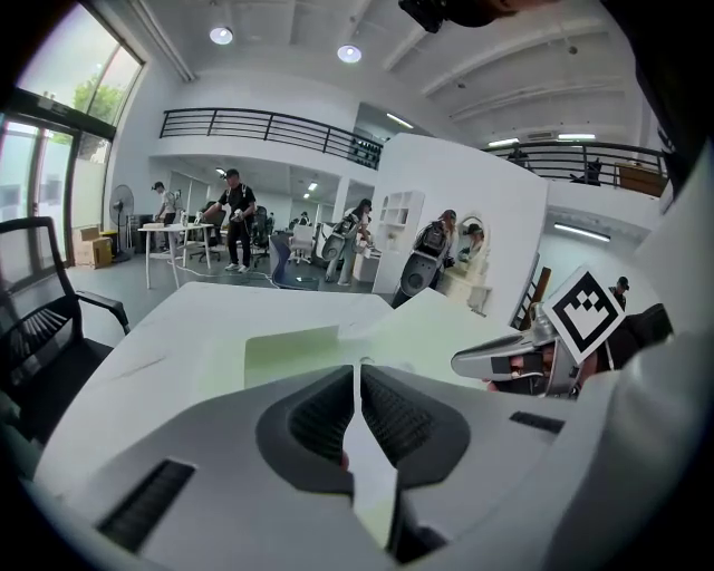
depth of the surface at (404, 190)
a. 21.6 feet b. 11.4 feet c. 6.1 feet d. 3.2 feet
b
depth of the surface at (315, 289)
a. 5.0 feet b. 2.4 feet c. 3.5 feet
a
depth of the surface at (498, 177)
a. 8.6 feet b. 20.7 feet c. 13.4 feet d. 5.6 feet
d
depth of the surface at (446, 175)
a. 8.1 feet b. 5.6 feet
a
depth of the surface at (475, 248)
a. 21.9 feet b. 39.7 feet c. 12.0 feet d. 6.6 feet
d
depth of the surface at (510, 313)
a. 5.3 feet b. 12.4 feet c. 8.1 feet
a
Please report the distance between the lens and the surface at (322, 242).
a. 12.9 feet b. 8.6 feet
a
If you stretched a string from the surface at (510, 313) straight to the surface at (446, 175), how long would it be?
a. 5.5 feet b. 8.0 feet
b
